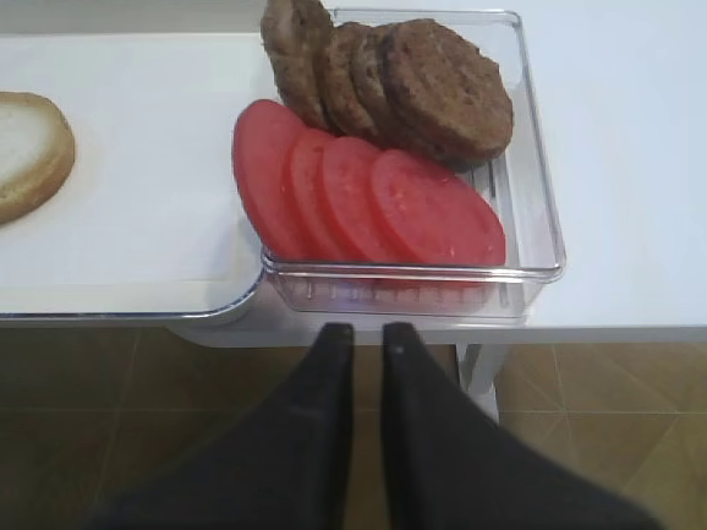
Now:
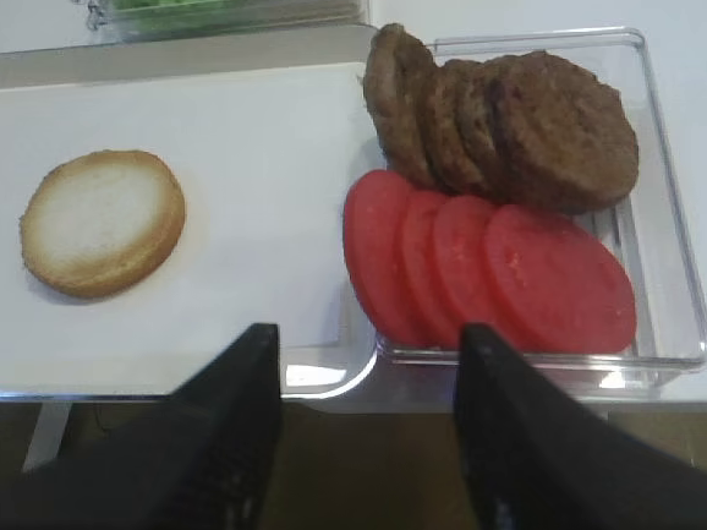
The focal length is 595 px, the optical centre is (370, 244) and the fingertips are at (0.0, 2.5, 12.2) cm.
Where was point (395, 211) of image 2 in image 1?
[287, 140]
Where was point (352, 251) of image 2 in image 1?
[242, 168]
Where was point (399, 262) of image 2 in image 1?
[288, 185]
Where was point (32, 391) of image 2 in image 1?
out of view
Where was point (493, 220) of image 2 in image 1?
[380, 160]
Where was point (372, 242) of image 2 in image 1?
[262, 163]
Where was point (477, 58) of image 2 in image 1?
[372, 23]
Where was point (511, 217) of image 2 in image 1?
[397, 159]
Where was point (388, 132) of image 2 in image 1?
[283, 70]
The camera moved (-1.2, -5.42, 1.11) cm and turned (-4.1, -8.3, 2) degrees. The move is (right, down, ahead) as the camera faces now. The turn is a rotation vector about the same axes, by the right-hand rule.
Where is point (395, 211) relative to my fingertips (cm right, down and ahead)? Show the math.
Match in image 1: (287, 140)
Lens distortion: small
Corrected for the turn = (287, 140) rotated by (4.1, 8.3, -2) degrees = (369, 98)
Disparity in y = 98 - 211 = -113 px
Pixels from centre = 98 - 244 = -146 px
Depth = (focal length * move down - pixels from centre * move ahead) / disparity = (595 * (-5.42) - (-146) * 1.11) / (-113) = (-3224.9 - (-162.06)) / (-113) = -3062.84 / (-113) = 27.1 cm
Right of the camera = (x - centre x) * depth / focal length = (395 - 370) * 27.1 / 595 = 1.1 cm
Down from the camera = (y - centre y) * depth / focal length = (211 - 244) * 27.1 / 595 = -1.5 cm
From the fingertips = (right, down, depth) - fingertips = (1.1, -1.5, 27.1) - (0.0, 2.5, 12.2) = (1.1, -4.0, 14.9) cm
Would the fingertips close on that exact spot? no
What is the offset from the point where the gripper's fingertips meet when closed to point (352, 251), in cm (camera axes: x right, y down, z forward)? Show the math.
Match in image 1: (242, 168)
Lens distortion: small
Corrected for the turn = (242, 168) rotated by (4.1, 8.3, -2) degrees = (326, 129)
Disparity in y = 129 - 251 = -122 px
Pixels from centre = 129 - 244 = -115 px
Depth = (focal length * move down - pixels from centre * move ahead) / disparity = (595 * (-5.42) - (-115) * 1.11) / (-122) = (-3224.9 - (-127.65)) / (-122) = -3097.25 / (-122) = 25.4 cm
Right of the camera = (x - centre x) * depth / focal length = (352 - 370) * 25.4 / 595 = -0.8 cm
Down from the camera = (y - centre y) * depth / focal length = (251 - 244) * 25.4 / 595 = 0.3 cm
From the fingertips = (right, down, depth) - fingertips = (-0.8, 0.3, 25.4) - (0.0, 2.5, 12.2) = (-0.8, -2.2, 13.2) cm
Would the fingertips close on that exact spot? no
